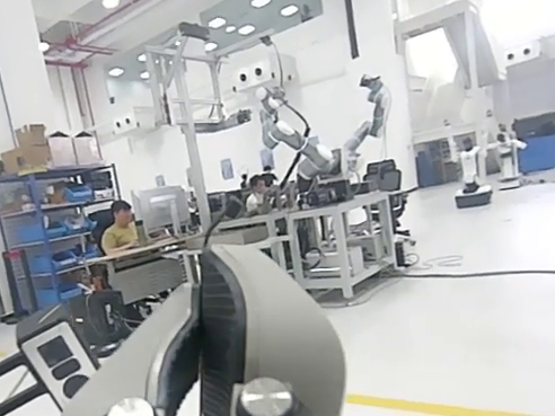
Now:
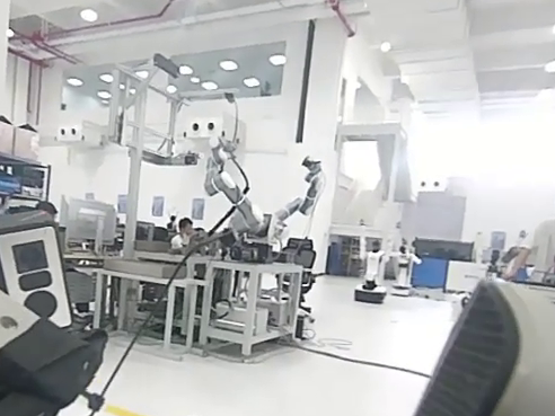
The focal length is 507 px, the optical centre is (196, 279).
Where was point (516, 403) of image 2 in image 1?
moved
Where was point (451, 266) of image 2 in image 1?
out of view
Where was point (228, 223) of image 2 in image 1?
[297, 171]
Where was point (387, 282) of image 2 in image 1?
[491, 178]
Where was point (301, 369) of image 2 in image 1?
[412, 297]
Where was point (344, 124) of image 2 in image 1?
[401, 21]
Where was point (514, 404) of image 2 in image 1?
moved
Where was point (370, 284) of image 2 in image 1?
[471, 186]
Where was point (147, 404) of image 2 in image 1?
hidden
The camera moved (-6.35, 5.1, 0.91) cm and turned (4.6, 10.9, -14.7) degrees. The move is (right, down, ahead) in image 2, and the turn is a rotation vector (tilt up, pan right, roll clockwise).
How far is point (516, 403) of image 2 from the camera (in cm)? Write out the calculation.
Match in image 1: it moved, so can't triangulate
Depth: about 7.5 cm
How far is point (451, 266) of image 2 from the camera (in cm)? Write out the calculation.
Match in image 1: out of view, so can't triangulate
Depth: about 702.0 cm
